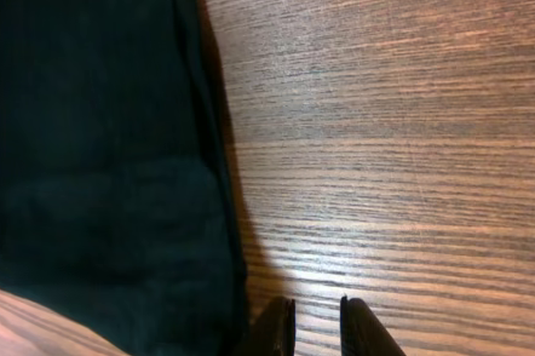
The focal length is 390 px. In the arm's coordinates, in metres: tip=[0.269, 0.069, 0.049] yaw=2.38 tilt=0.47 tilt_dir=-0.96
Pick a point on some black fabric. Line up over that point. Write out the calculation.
Black fabric: at (85, 216)
Where the gripper would land: (391, 214)
Error right in the image ≈ -0.193 m
Error up in the image ≈ -0.043 m
Image right, in the arm's axes = (cos(yaw), sin(yaw)) = (cos(2.38), sin(2.38)) = (-0.724, 0.690)
Image up, in the arm's axes = (-sin(yaw), cos(yaw)) = (-0.690, -0.724)
Move = error right × image right + error up × image up = -0.193 × (-0.724, 0.690) + (-0.043) × (-0.690, -0.724) = (0.169, -0.102) m
Goal = tip + move = (0.269, 0.069) + (0.169, -0.102) = (0.438, -0.033) m
Length of the move = √(0.169² + (-0.102)²) = 0.197 m
Lined up before moving (within 0.02 m)? 0.197 ≥ 0.02, so no
